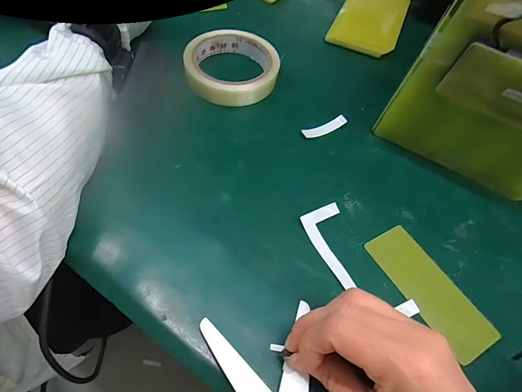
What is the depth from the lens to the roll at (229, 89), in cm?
33.9
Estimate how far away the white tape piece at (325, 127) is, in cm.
31.1
